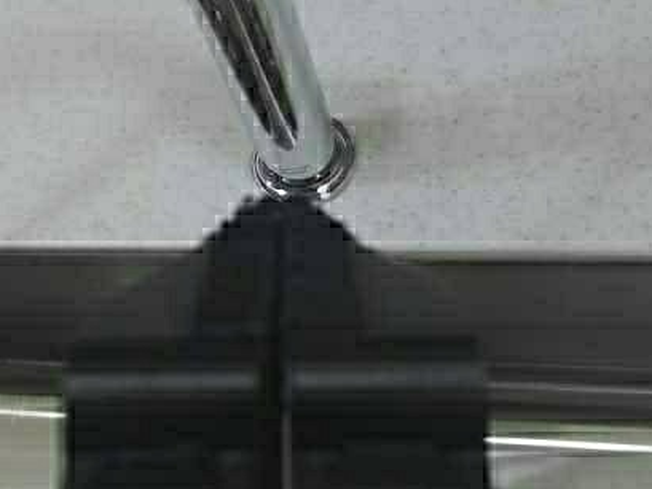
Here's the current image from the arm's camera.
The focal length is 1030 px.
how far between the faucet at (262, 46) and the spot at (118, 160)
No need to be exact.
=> 15 cm
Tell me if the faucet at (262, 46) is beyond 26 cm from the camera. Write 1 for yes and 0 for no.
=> 1
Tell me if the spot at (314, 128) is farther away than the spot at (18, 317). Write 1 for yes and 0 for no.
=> 0
